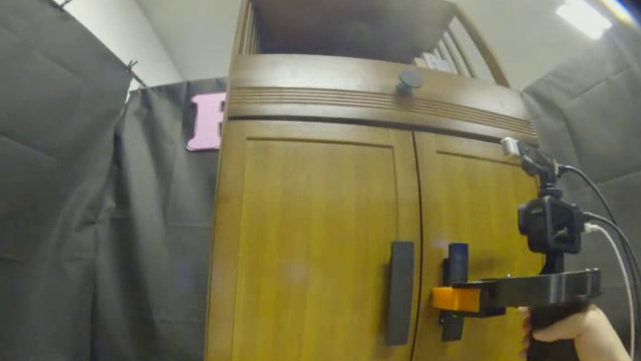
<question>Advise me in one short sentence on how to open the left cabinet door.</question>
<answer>Grip its dark vertical handle firmly and pull the door gently outward, keeping clear of its swing.</answer>
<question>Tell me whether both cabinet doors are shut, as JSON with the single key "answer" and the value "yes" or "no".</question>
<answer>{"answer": "yes"}</answer>
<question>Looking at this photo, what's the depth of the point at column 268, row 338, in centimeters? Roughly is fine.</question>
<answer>35</answer>
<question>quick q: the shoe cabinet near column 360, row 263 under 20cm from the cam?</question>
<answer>no</answer>
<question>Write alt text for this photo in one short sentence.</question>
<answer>A hand-held gripper reaches toward a door handle on a wooden cabinet surrounded by dark curtains.</answer>
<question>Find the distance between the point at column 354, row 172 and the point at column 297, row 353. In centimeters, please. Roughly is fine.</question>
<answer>29</answer>
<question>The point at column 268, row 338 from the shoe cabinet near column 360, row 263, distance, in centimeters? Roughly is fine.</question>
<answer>17</answer>
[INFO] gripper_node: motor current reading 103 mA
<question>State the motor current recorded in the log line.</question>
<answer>103 mA</answer>
